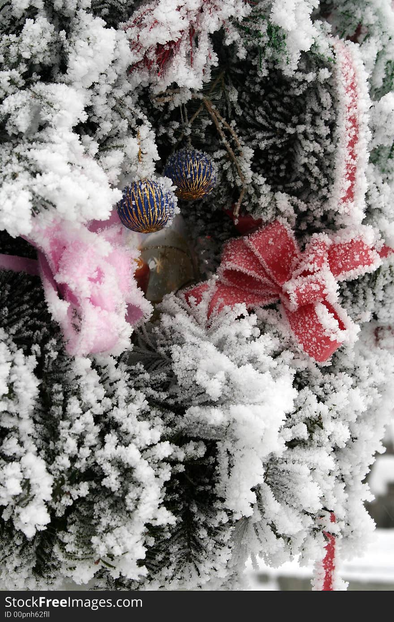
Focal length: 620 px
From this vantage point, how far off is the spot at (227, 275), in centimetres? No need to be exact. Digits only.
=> 52
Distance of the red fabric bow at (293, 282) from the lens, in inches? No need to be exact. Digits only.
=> 19
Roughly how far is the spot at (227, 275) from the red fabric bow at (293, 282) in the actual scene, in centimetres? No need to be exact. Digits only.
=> 6
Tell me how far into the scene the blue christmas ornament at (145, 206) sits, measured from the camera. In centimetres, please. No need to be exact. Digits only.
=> 41
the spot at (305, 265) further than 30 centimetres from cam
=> Yes
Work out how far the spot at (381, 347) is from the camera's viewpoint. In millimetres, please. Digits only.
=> 547
